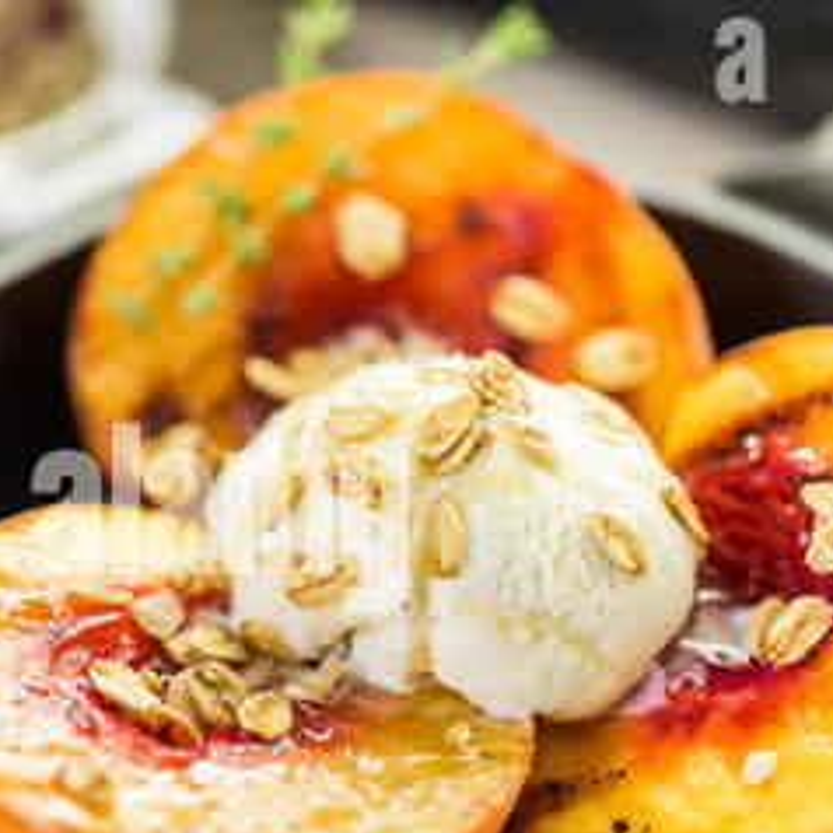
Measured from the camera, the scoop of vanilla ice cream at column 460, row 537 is 33 centimetres away.
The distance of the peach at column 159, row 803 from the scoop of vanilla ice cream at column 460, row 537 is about 5 centimetres.
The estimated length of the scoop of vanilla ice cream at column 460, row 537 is 5 centimetres.
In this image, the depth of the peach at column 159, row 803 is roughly 31 centimetres.
